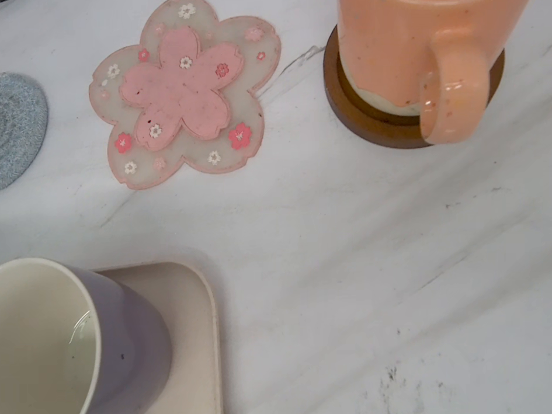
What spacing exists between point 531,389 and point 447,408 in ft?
0.139

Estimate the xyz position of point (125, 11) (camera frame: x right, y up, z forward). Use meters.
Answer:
(-0.129, 0.155, 0.334)

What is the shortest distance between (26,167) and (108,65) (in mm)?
101

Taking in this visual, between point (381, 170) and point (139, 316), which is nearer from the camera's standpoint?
point (139, 316)

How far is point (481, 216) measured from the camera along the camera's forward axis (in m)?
0.237

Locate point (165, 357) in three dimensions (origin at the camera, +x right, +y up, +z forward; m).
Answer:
(-0.067, -0.085, 0.226)

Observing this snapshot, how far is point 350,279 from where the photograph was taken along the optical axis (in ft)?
0.781

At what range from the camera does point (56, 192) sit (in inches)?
11.50

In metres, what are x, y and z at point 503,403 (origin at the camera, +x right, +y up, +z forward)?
(0.117, -0.095, 0.207)

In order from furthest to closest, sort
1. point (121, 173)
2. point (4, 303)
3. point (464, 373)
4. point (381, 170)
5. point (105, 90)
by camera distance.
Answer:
point (105, 90), point (121, 173), point (381, 170), point (464, 373), point (4, 303)

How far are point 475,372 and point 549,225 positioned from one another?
0.287 ft

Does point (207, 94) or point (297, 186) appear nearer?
point (297, 186)

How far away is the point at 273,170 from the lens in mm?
268

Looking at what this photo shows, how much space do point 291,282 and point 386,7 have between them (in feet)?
0.478

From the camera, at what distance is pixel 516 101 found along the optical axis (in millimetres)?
255

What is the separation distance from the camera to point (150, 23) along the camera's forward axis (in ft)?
1.059

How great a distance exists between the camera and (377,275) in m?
0.236

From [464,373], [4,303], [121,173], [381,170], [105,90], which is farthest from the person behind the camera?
[105,90]

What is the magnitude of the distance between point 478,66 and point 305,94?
0.133 m

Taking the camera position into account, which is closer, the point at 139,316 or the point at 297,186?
the point at 139,316

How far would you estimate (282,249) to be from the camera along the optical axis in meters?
0.250

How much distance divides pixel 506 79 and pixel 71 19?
0.344 m

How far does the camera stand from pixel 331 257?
0.801 feet
